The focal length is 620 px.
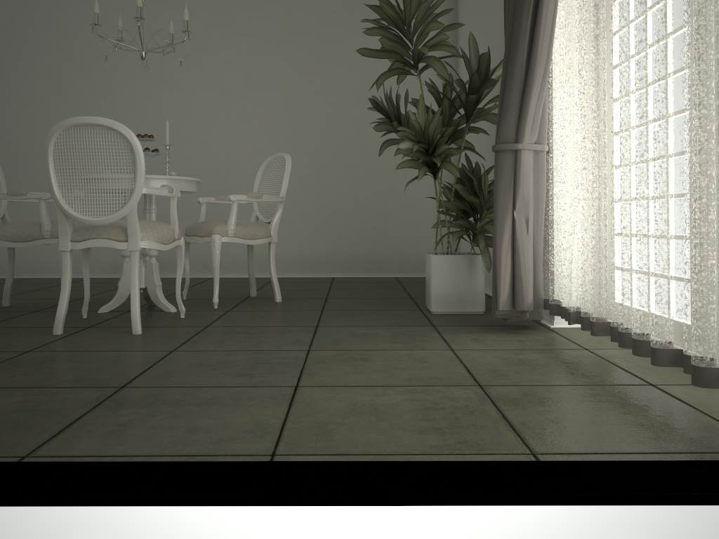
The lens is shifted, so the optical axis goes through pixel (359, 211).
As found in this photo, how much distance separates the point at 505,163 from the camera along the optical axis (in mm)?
3105

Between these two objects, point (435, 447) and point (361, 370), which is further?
point (361, 370)

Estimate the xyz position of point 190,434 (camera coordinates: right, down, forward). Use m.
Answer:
(-0.44, 0.58, 1.61)

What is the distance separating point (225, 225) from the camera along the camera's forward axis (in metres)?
4.03

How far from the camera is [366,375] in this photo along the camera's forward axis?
223 centimetres

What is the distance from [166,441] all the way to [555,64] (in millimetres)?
2426

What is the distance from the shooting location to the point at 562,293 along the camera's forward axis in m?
2.92

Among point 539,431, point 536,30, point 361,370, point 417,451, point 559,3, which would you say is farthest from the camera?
point 559,3

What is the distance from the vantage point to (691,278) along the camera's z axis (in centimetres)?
173

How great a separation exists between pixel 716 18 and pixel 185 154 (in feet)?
17.5

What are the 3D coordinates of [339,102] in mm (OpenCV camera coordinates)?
(-203, -1103, 6284)

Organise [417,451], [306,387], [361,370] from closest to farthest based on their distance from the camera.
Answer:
[417,451], [306,387], [361,370]

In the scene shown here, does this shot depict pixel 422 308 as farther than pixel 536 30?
Yes

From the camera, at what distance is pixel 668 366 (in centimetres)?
194

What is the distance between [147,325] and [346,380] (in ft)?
5.20

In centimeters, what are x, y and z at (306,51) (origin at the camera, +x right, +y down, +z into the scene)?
(-54, -162, 629)

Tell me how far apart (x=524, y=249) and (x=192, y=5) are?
4.68 m

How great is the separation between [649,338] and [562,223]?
3.02 feet

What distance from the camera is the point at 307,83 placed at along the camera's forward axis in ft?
20.6

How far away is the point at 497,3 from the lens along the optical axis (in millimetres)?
4539

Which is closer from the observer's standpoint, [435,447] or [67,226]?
[435,447]

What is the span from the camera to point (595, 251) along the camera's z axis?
2.46 meters

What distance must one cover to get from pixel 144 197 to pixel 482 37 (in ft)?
9.61
